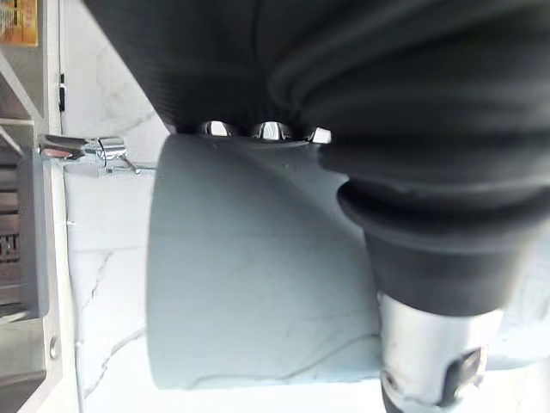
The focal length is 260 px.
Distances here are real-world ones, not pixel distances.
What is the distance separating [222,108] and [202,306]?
61 millimetres

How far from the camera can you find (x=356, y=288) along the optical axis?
7.8cm

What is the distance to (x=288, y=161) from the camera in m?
0.084

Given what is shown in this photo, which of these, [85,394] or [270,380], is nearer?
[270,380]

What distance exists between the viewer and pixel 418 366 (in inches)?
2.75

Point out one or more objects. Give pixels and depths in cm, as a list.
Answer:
- cup (259,274): 7.6 cm

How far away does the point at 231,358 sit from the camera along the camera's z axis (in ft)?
0.242

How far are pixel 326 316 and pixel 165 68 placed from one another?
80 mm

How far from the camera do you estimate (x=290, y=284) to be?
0.076 m

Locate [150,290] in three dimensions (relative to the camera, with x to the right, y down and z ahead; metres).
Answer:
(-0.038, 0.022, 0.074)

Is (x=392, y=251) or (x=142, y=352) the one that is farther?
(x=142, y=352)

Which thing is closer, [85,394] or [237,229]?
[237,229]

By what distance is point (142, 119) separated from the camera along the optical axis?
48.2cm

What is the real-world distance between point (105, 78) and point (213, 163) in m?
0.528

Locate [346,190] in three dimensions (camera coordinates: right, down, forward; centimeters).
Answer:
(1.6, -0.6, 6.7)

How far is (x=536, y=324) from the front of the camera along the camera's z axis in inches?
3.46

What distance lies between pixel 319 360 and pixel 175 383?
0.041 metres

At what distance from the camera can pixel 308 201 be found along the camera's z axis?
0.080 metres
